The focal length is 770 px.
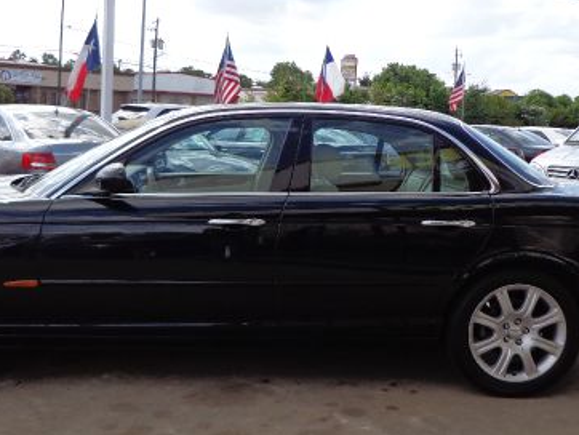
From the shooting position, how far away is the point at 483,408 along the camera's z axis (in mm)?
4094

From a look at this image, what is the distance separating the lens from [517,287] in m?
4.22

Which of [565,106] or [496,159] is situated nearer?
[496,159]

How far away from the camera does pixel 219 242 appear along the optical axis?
13.3 ft

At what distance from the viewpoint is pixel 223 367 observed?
4.54 metres

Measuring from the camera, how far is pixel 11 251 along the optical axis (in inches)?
157

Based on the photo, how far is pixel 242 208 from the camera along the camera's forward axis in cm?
407

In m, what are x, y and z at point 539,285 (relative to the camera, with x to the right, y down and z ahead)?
(1.35, 0.37, 4.23)

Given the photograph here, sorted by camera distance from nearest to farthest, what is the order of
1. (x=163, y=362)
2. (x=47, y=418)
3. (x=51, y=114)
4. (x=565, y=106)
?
(x=47, y=418), (x=163, y=362), (x=51, y=114), (x=565, y=106)

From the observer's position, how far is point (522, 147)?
64.1 feet

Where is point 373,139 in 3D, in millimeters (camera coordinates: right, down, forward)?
(467, -433, 4311)

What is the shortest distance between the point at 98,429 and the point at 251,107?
1857mm

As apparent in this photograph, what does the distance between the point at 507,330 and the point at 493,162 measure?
3.05 ft

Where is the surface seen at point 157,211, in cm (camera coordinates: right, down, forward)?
(-69, -3, 404)

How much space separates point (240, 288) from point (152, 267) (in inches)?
18.6

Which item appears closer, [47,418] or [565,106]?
[47,418]

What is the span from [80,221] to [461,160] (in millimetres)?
2097

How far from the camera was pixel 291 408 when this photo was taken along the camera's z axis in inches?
156

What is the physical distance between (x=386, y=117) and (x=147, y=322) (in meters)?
1.73

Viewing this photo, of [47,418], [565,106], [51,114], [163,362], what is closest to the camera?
[47,418]

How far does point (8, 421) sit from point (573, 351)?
2.96m

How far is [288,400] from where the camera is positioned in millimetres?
4077
